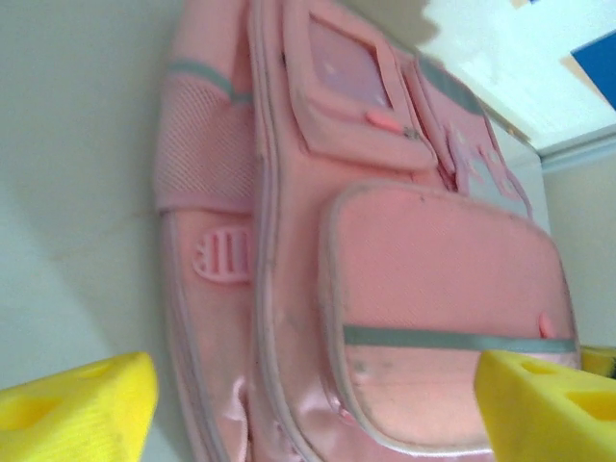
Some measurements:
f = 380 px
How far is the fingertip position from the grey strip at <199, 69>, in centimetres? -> approx 20.9 cm
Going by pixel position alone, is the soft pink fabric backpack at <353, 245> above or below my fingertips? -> In the shot, the soft pink fabric backpack at <353, 245> is above the fingertips.
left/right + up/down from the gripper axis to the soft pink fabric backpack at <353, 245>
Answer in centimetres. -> You'd move 2.2 cm to the right and 2.3 cm down.
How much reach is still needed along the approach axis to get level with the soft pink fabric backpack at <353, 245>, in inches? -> 4.3 in more.
